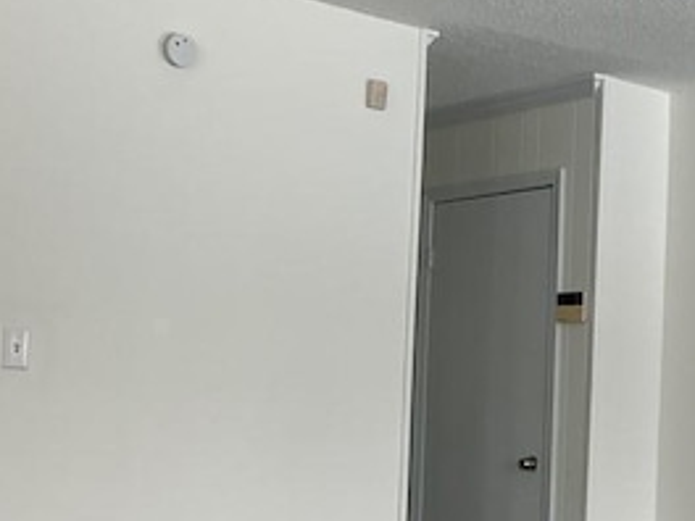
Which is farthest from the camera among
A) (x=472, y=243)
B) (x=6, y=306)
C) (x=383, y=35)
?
(x=472, y=243)

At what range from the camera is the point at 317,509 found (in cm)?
420

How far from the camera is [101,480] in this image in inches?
149

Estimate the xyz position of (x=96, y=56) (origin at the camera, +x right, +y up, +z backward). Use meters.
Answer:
(-0.69, 0.56, -3.84)

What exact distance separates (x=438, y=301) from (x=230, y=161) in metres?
1.91

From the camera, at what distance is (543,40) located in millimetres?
4664

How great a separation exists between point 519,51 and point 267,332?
1456 millimetres

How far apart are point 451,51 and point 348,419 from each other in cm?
141

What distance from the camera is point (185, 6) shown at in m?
4.02

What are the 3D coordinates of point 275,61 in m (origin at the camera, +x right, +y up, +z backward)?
(-0.22, 0.60, -4.20)

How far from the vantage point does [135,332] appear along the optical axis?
12.7 feet

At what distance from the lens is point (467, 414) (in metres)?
5.59

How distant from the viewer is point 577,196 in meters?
5.22

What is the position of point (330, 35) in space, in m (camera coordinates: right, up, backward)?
(-0.05, 0.71, -4.34)

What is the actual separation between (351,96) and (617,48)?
1004 mm

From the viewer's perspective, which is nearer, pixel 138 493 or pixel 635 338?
pixel 138 493

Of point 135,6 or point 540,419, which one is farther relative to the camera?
point 540,419

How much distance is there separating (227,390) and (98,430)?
42 centimetres

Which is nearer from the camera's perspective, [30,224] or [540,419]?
[30,224]

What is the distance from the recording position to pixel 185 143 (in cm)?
399

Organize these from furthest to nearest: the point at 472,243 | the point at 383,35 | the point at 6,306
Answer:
1. the point at 472,243
2. the point at 383,35
3. the point at 6,306

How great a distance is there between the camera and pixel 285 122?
4.21m

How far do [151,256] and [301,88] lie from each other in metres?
0.75
